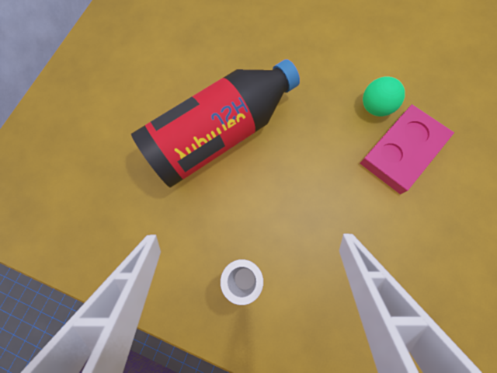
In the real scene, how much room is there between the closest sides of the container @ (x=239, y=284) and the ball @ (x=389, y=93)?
20 centimeters.
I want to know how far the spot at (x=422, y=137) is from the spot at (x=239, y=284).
24 centimeters.
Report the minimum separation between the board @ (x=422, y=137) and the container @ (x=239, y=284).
15 centimeters.
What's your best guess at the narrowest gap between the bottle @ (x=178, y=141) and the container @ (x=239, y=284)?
9 centimeters.
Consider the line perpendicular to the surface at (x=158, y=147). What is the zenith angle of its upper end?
18°.
